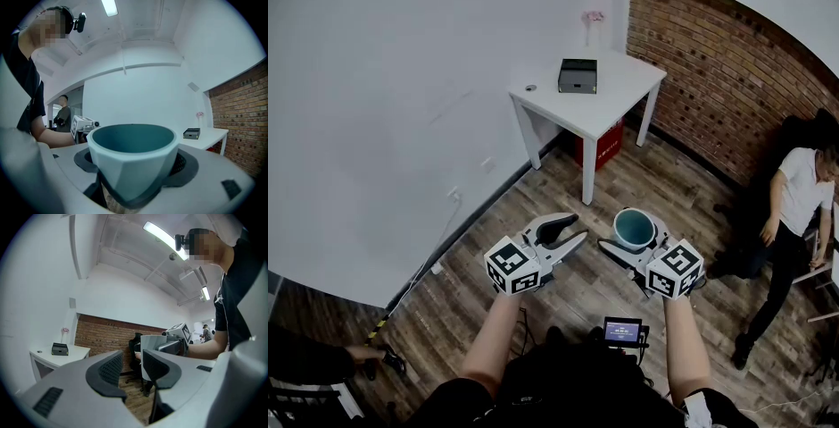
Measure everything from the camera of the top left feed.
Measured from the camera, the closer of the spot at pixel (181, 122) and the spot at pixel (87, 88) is the spot at pixel (181, 122).
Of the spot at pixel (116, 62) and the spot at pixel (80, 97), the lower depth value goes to the spot at pixel (116, 62).
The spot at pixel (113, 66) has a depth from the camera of 109.1 centimetres.
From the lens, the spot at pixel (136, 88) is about 104.5 centimetres away.
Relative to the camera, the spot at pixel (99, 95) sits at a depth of 109.6 centimetres.
